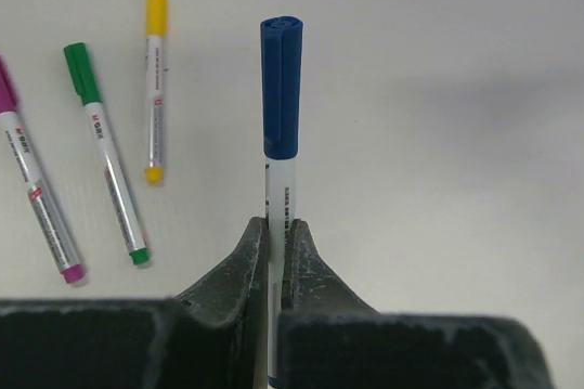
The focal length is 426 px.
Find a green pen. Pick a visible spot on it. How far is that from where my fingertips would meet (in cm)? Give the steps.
Where the fingertips would meet: pixel (304, 234), depth ≈ 14.9 cm
Green pen: pixel (110, 172), depth ≈ 24.5 cm
Forward = object depth - fingertip depth = 24.5 - 14.9 = 9.6 cm
Right of the fingertips ≈ -11.2 cm
Down from the fingertips ≈ -2.3 cm
Distance = √(forward² + right² + down²) = √(9.6² + (-11.2)² + (-2.3)²) = 14.9 cm
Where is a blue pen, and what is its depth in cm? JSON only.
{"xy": [278, 197], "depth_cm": 13.7}
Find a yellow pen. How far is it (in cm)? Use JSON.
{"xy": [153, 102], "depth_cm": 26.9}
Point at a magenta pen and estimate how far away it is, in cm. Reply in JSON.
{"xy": [31, 183], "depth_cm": 22.4}
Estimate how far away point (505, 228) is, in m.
0.382
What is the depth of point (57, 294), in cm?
22.2
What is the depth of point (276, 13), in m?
0.340
